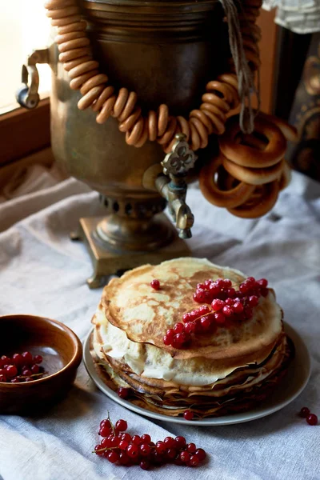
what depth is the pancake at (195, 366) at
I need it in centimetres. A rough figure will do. roughly 99cm
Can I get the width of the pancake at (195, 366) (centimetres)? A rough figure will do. roughly 21cm
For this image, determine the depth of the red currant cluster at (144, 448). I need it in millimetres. roughly 962mm
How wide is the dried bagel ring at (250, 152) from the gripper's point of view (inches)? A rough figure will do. roughly 3in
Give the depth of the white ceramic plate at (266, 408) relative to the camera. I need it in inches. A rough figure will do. roughly 40in
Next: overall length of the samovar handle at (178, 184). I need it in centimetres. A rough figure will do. roughly 12cm
